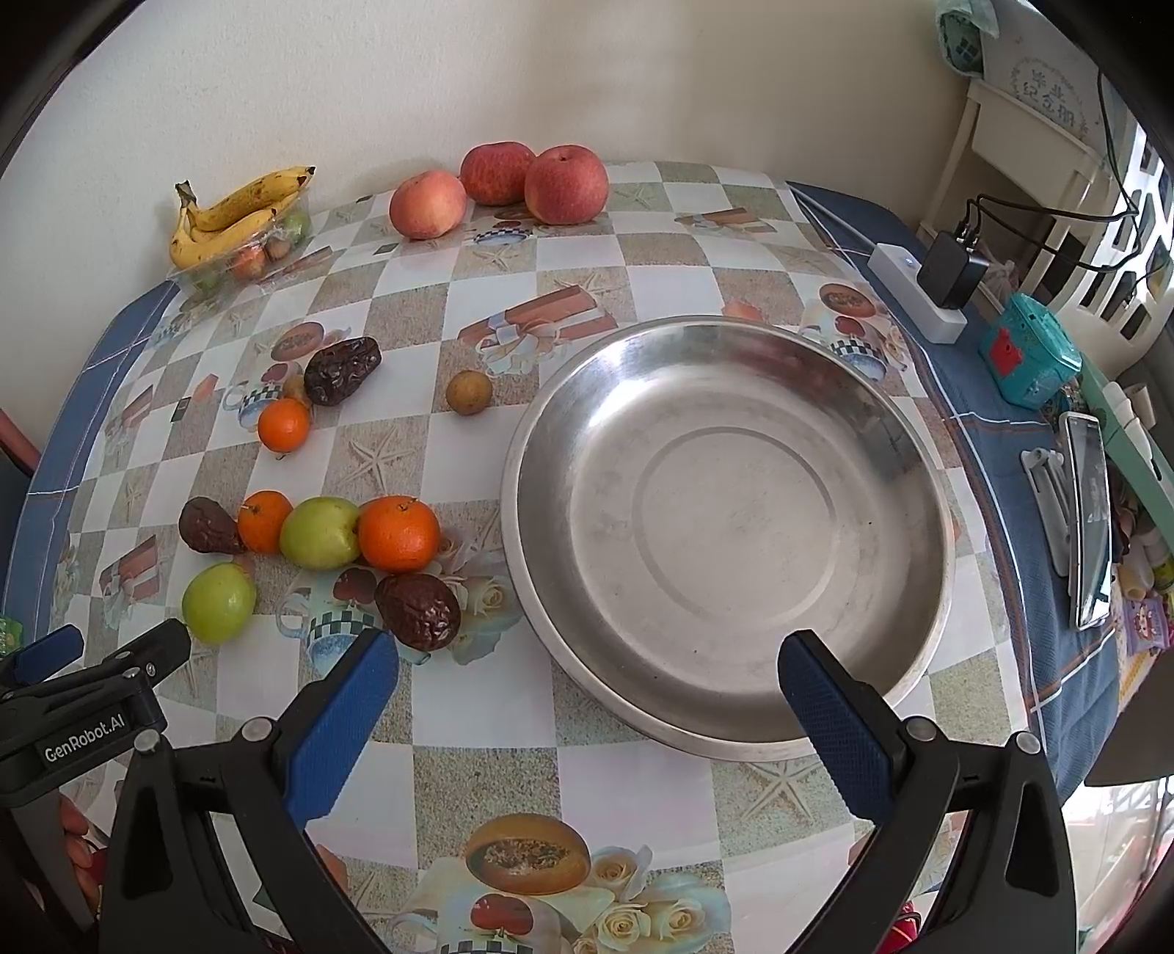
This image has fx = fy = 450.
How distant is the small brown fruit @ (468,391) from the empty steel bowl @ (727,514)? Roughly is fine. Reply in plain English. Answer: Between the empty steel bowl and the small brown fruit, the distance is 15cm.
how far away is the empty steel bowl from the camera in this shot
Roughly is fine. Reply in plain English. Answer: Along the camera's viewing axis, the empty steel bowl is 22cm out.
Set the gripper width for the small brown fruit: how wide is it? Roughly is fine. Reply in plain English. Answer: To grasp the small brown fruit, the gripper must open about 3cm.
